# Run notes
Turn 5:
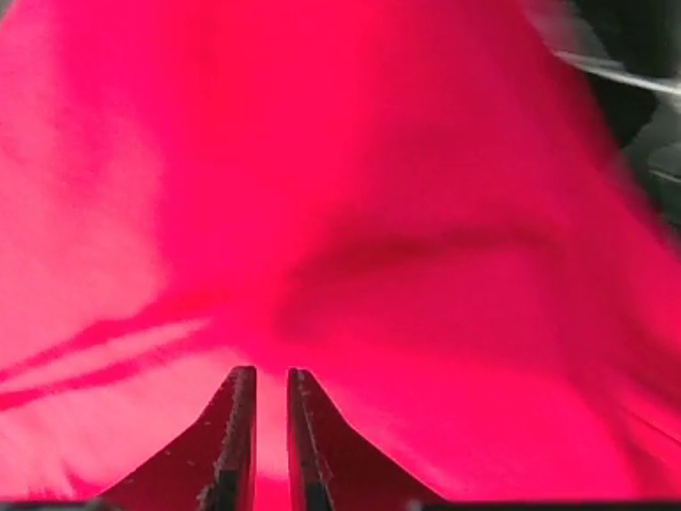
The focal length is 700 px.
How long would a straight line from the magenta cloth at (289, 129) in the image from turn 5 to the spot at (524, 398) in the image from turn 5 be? 2.9 inches.
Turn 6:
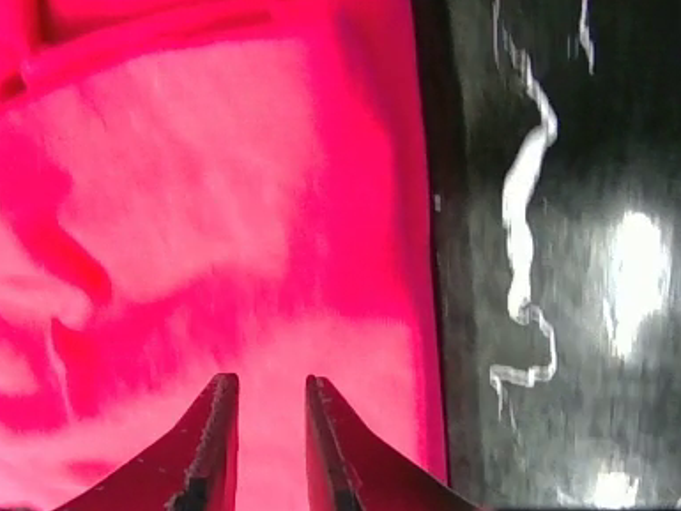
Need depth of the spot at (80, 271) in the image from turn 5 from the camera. 6.8 inches.
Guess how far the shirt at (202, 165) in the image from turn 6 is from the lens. 6.8 inches.
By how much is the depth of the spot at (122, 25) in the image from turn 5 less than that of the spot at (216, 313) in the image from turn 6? 2.3 inches.
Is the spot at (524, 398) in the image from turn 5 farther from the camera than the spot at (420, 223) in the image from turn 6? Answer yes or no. No.
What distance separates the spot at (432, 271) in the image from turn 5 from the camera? 5.6 inches.
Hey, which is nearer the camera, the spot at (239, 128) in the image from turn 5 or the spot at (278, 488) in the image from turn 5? The spot at (239, 128) in the image from turn 5.
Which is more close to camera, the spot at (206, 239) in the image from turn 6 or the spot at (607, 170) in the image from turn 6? The spot at (607, 170) in the image from turn 6.
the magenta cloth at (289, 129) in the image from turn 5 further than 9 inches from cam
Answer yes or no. No.
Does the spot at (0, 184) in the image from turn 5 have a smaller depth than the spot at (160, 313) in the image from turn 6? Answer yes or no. Yes.
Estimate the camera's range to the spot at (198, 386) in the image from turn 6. 8.3 inches.
